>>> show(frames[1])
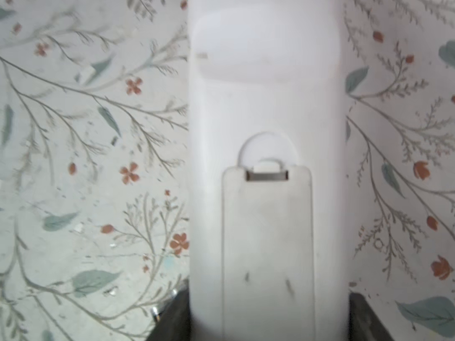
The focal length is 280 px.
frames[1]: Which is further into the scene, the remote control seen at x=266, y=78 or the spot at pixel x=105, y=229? spot at pixel x=105, y=229
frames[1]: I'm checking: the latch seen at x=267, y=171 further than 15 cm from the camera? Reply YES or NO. NO.
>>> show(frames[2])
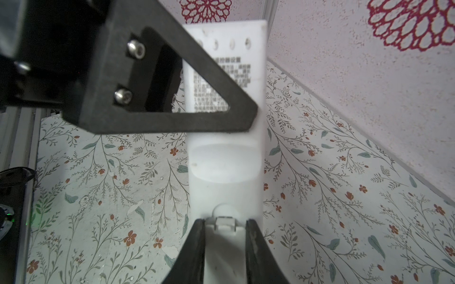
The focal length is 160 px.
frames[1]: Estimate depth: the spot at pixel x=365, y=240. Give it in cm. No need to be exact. 17
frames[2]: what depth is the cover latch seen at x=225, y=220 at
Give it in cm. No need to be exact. 10
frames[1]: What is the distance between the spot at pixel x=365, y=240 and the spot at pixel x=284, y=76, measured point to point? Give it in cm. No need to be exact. 13
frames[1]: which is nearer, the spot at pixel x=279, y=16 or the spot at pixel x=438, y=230 spot at pixel x=279, y=16
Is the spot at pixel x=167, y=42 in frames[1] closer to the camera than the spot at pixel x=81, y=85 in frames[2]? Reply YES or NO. NO.
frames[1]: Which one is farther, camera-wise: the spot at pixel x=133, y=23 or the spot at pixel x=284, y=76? spot at pixel x=133, y=23
